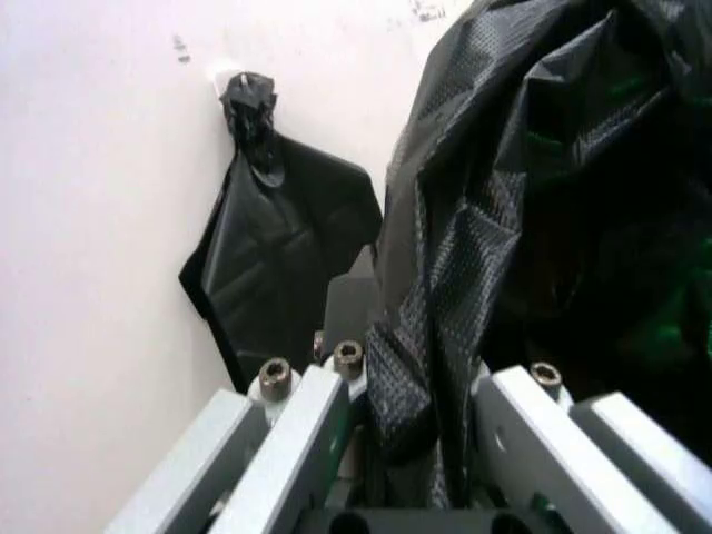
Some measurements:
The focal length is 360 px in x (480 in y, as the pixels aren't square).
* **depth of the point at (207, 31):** 50.5cm
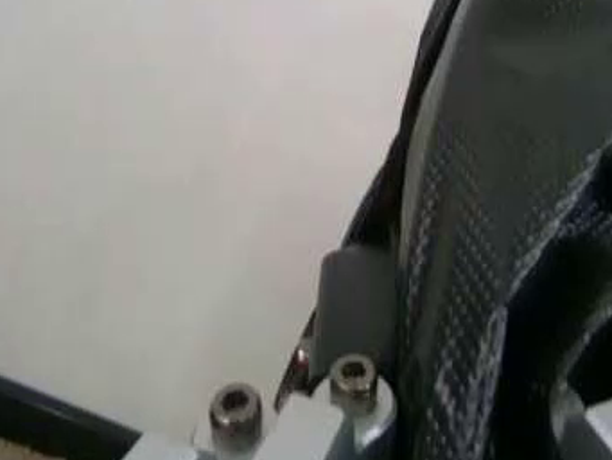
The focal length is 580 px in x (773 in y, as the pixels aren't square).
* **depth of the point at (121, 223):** 43.8cm
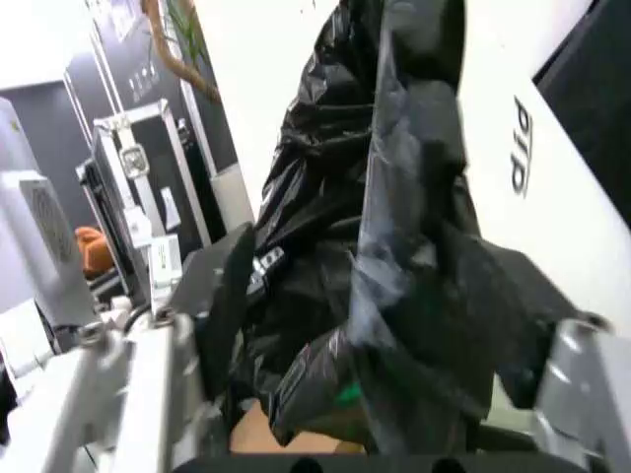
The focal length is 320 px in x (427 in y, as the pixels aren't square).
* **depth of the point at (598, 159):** 35.5cm
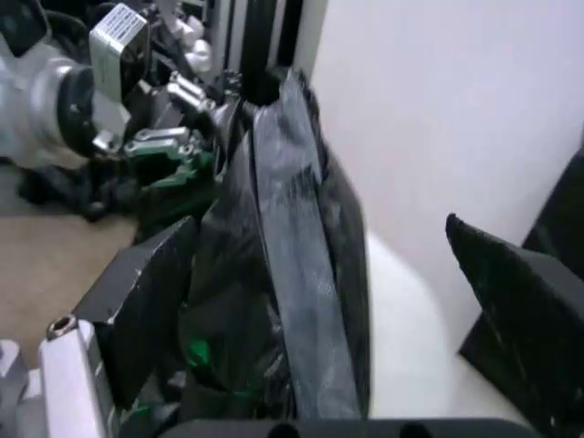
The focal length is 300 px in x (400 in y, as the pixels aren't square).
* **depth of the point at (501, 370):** 38.6cm
